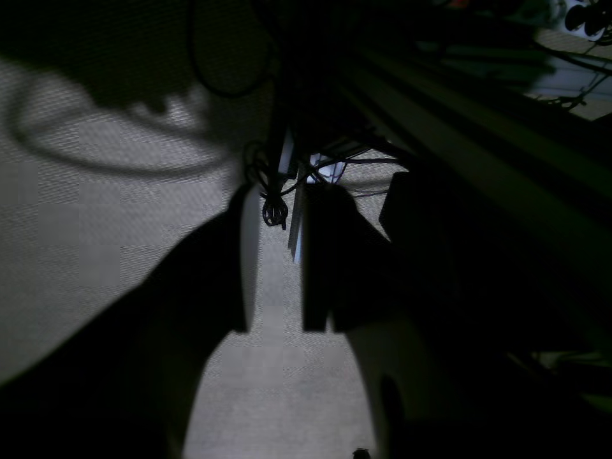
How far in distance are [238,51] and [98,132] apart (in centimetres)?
25.0

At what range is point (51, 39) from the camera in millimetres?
451

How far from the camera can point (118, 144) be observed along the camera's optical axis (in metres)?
0.536

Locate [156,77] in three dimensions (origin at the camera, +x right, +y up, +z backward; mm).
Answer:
(-218, 221, -494)

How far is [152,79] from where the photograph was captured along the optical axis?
49.5cm

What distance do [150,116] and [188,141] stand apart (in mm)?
65

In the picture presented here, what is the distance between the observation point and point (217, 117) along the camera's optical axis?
0.535 meters

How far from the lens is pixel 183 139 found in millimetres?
546

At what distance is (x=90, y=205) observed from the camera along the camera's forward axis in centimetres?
58.4

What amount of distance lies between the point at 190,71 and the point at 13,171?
0.339 metres

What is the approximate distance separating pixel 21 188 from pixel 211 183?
31.5 centimetres

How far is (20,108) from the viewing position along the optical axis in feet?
1.607

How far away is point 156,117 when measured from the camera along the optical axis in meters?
0.523

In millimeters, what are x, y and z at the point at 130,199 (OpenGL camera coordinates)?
(-306, 52, -588)

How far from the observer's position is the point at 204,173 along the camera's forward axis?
0.579 metres

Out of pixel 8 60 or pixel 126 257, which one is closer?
pixel 8 60

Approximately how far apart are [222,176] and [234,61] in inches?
7.08

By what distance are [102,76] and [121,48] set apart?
0.161 ft

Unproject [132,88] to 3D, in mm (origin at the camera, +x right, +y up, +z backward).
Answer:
(-255, 207, -497)
